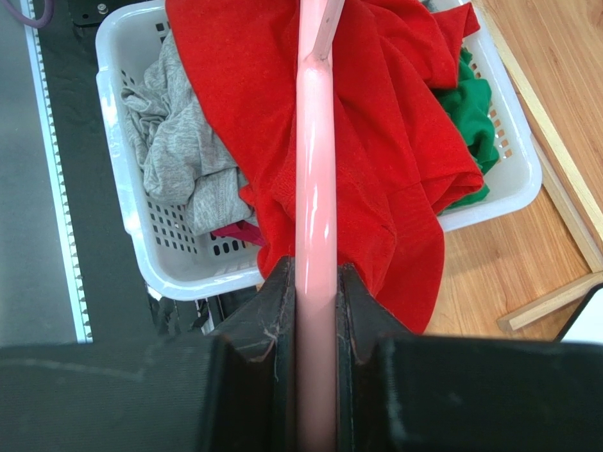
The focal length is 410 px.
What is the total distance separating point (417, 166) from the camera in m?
0.321

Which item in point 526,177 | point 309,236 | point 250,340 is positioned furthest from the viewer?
point 526,177

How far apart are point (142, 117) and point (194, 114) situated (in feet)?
0.144

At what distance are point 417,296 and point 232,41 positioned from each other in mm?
262

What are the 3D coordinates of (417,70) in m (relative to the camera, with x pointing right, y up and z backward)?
(0.101, 0.134, -0.350)

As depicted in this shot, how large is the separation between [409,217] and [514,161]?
0.433 feet

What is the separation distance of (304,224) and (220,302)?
0.318 metres

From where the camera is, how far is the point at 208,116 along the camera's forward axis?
32.8 centimetres

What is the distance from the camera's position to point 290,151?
29.3 centimetres

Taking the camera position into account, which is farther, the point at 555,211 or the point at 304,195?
the point at 555,211

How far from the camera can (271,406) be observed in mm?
65

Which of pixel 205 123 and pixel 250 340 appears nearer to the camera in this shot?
pixel 250 340

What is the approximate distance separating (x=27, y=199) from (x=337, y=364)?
0.419m

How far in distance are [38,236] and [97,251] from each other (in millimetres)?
58

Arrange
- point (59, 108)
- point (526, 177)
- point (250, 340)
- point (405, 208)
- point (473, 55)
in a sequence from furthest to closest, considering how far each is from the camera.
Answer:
1. point (59, 108)
2. point (473, 55)
3. point (526, 177)
4. point (405, 208)
5. point (250, 340)

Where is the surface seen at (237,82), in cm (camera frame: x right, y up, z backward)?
(-4.9, 11.1, -32.2)

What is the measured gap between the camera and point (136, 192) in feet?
1.071

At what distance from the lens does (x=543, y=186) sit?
1.530ft

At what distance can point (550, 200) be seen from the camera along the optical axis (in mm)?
462

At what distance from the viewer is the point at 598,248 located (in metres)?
0.420

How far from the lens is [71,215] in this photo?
1.342 feet

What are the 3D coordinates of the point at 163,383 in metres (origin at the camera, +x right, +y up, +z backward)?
(-0.011, -0.012, -0.033)

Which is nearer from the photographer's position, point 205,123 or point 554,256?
point 205,123
